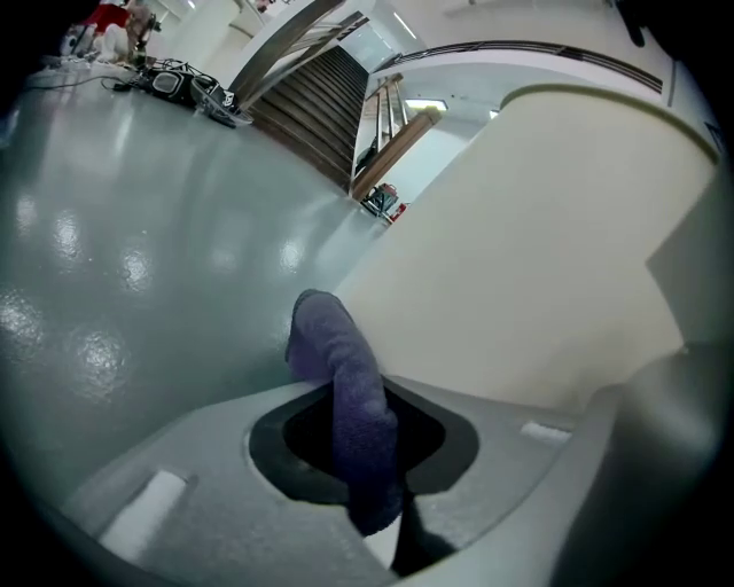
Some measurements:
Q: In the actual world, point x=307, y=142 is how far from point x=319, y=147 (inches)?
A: 8.1 inches
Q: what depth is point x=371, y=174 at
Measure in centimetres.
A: Maybe 154.9 centimetres.
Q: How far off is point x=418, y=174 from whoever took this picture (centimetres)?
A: Point x=418, y=174 sits about 279.3 centimetres away.
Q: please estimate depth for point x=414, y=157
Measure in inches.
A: It's roughly 115.4 inches from the lens.
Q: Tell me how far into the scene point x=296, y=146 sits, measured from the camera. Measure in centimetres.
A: Depth: 122.2 centimetres.
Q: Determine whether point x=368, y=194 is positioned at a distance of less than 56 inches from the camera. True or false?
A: False
